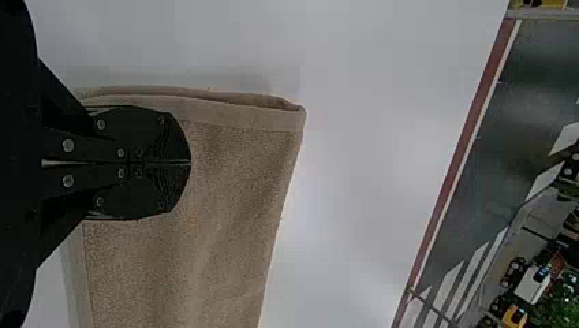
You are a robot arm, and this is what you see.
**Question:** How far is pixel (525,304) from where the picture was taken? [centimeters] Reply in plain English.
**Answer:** Its depth is about 747 cm.

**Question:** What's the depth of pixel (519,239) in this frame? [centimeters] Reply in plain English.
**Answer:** It's about 666 cm away.

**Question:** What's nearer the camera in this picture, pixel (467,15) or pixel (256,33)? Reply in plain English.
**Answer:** That's pixel (256,33).

